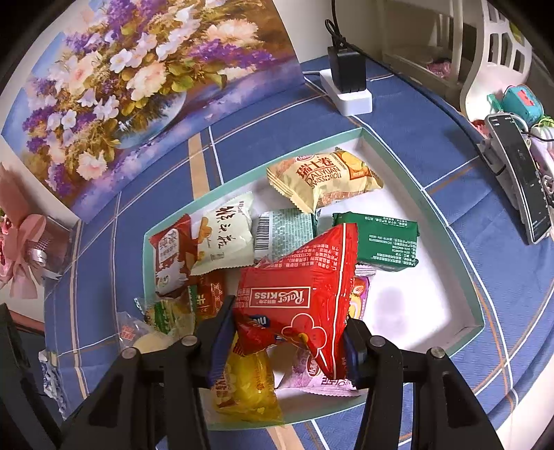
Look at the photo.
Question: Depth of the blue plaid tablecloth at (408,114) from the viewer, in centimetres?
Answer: 22.4 cm or so.

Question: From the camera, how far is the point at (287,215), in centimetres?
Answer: Around 18.6 cm.

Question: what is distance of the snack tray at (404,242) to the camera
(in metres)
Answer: It's 0.147 m away.

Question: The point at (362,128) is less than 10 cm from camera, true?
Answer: No.

